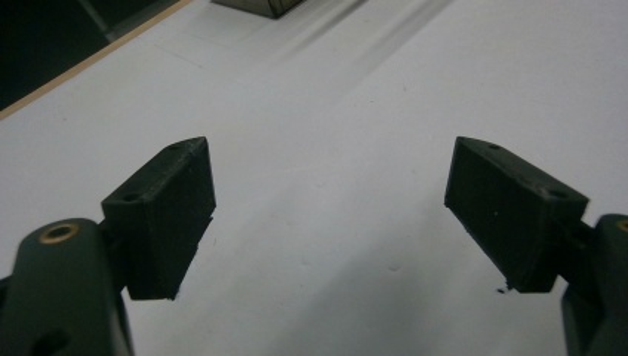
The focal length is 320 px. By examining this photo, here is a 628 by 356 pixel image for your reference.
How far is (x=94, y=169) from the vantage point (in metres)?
0.21

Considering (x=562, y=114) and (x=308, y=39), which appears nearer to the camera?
(x=562, y=114)

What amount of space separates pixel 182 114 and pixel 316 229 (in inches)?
5.67

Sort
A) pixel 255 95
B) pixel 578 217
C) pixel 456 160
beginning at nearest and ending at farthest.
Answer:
1. pixel 578 217
2. pixel 456 160
3. pixel 255 95

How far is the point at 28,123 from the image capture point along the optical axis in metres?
0.29

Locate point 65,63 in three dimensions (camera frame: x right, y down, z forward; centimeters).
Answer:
(-98.8, -45.8, 127.3)

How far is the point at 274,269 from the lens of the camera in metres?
0.14

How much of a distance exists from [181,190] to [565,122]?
0.525 ft

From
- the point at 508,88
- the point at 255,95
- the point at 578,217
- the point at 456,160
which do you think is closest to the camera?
the point at 578,217

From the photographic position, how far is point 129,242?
71mm

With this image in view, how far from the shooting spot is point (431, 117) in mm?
163

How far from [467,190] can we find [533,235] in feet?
0.09

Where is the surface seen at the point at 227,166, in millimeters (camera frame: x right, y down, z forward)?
(-48, -6, 181)

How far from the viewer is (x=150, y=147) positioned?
0.699 ft

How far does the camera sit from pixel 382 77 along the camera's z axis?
0.634 feet

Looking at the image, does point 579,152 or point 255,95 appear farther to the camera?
point 255,95

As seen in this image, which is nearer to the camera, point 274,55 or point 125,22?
point 274,55

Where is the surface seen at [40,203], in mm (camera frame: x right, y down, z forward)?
(-178, 17, 208)

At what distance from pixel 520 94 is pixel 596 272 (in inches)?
4.83

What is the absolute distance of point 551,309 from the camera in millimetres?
101

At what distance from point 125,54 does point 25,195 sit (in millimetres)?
177

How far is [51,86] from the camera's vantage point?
12.90 inches

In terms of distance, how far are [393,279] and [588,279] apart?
0.210 ft
